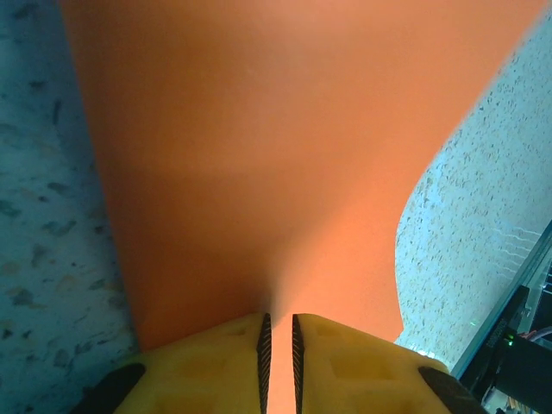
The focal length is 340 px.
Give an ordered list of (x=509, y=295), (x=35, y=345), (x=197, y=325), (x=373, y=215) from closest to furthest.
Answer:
(x=35, y=345) < (x=197, y=325) < (x=373, y=215) < (x=509, y=295)

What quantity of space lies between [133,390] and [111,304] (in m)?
0.015

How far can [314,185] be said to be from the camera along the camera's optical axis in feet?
0.299

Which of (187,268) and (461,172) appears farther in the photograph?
(461,172)

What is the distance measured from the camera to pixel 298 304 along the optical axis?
0.103m

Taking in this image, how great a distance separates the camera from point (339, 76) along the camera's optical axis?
3.34 inches

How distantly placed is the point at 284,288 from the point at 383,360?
3.6 centimetres

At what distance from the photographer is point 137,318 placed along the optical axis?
6.6 cm

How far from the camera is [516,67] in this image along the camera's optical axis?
0.593 feet

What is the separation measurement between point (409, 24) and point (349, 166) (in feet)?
0.154

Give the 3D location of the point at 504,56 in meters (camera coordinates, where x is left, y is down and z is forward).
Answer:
(-0.114, -0.075, 0.165)

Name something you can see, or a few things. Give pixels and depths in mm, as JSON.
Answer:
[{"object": "speckled white tabletop", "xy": [483, 216], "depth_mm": 217}]

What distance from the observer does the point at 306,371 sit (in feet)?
0.209

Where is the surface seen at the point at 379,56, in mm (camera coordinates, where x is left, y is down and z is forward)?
(-29, -42, 94)

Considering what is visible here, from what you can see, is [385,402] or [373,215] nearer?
[385,402]

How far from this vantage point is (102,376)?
6.5cm

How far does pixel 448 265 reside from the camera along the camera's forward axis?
194mm

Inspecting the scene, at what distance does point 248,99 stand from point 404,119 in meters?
0.070
